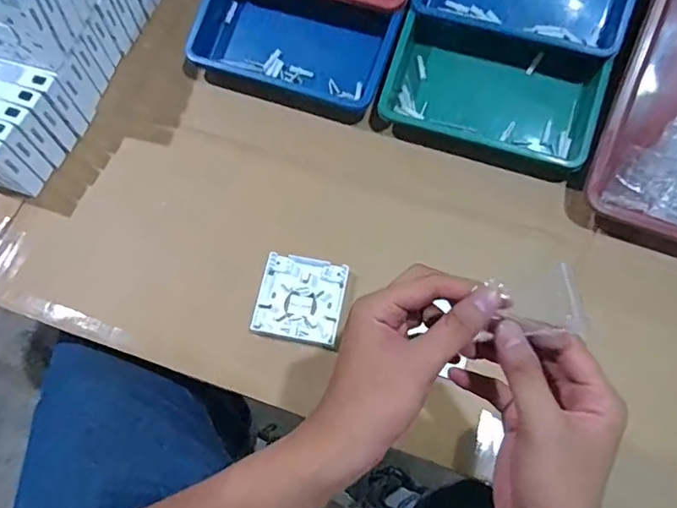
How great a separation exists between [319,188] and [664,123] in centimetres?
38.7

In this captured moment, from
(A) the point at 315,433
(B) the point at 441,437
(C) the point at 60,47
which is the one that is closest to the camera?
(A) the point at 315,433

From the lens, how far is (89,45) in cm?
61.2

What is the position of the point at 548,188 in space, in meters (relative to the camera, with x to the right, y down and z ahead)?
(0.241, -0.076, 0.604)

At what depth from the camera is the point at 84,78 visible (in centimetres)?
61.8

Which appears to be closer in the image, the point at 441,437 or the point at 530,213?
the point at 441,437

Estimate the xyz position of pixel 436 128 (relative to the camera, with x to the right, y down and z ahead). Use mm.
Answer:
(118, -150, 632)

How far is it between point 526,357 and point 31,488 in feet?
1.524

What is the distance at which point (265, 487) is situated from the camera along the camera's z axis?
0.310 meters

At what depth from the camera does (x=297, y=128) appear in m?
0.623

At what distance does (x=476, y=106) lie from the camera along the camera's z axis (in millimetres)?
632

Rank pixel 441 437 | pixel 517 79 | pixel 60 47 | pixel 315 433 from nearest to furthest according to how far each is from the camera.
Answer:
pixel 315 433, pixel 441 437, pixel 60 47, pixel 517 79

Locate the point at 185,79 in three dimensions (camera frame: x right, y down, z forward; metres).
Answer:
(-0.192, -0.218, 0.662)

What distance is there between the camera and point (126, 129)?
25.19 inches

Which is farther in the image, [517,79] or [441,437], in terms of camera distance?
[517,79]

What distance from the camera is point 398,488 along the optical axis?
1.002 metres

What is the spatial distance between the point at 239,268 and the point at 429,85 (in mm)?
314

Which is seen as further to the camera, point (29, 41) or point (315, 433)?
point (29, 41)

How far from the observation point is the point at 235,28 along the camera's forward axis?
26.78 inches

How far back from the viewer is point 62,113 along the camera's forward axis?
59.9 centimetres

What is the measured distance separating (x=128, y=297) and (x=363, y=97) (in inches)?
13.84

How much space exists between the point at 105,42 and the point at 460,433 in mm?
599

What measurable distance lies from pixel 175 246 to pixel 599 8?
0.547 m
